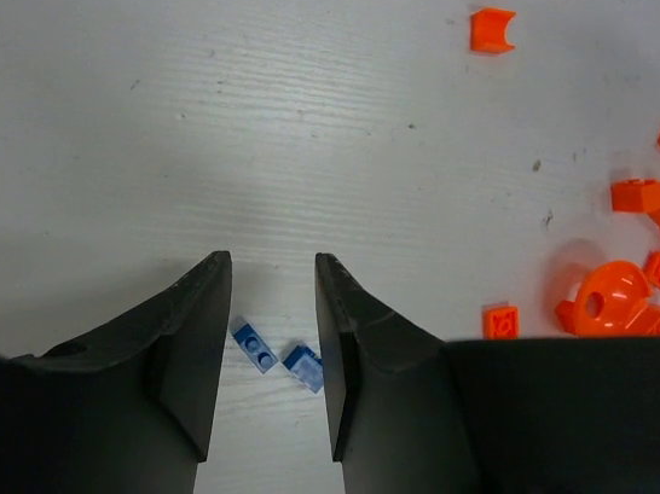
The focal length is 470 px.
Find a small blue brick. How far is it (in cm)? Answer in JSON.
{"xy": [250, 342], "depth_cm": 17.4}
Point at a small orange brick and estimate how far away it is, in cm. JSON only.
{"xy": [635, 195], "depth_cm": 22.8}
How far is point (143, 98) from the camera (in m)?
0.162
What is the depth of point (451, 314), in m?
0.211
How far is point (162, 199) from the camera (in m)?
0.167
